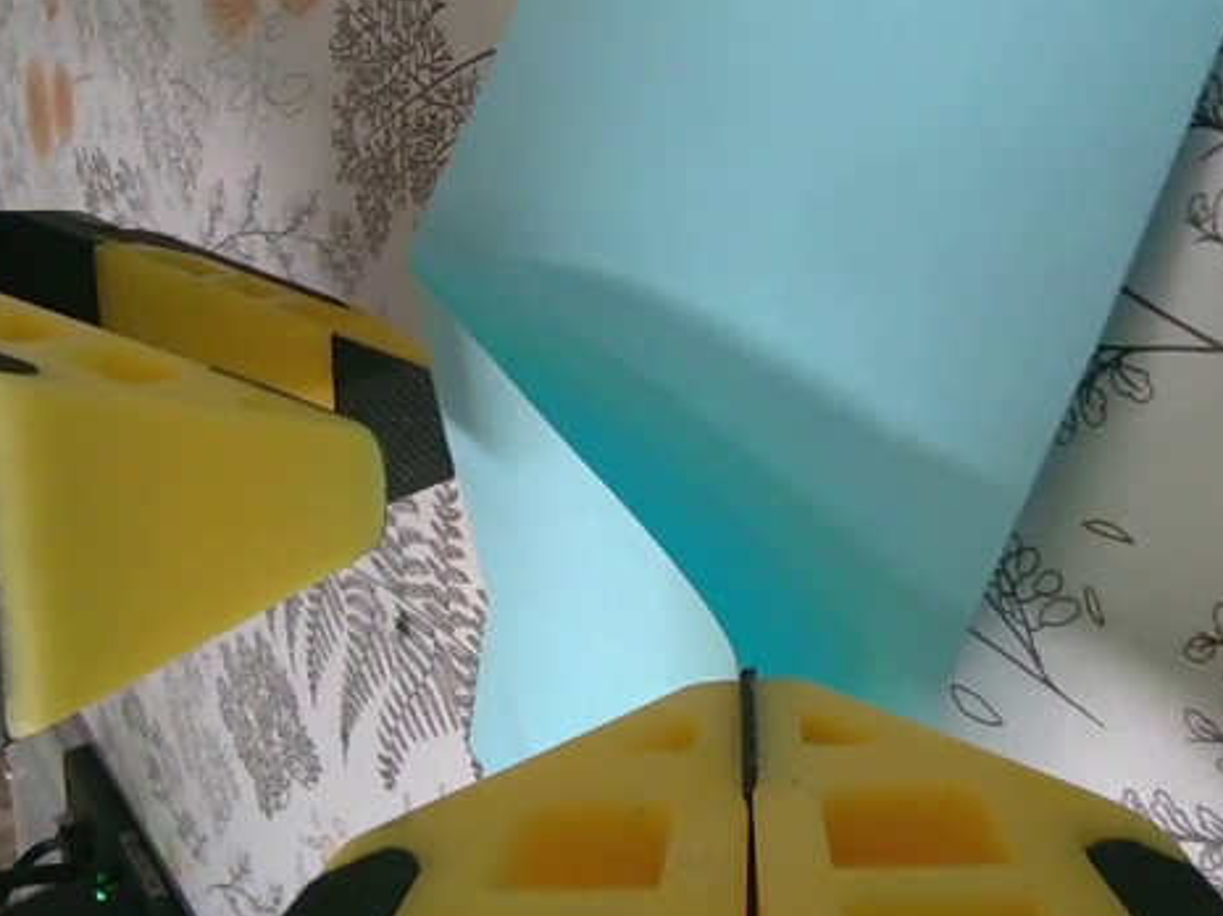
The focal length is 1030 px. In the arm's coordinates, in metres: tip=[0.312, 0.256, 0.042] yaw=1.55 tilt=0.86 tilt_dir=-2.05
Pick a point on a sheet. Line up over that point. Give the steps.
Sheet: at (913, 101)
Where the gripper would land: (933, 640)
Error right in the image ~ -0.002 m
Error up in the image ~ 0.058 m
Image right, in the arm's axes = (cos(yaw), sin(yaw)) = (cos(1.55), sin(1.55)) = (0.021, 1.000)
Image up, in the arm's axes = (-sin(yaw), cos(yaw)) = (-1.000, 0.021)
Move = error right * image right + error up * image up = -0.002 * (0.021, 1.000) + 0.058 * (-1.000, 0.021) = (-0.058, -0.001) m
Goal = tip + move = (0.312, 0.256) + (-0.058, -0.001) = (0.254, 0.255) m
Distance to move = sqrt((-0.058)**2 + (-0.001)**2) = 0.058 m
Lined up already (within 0.02 m)? 0.058 >= 0.02, so no
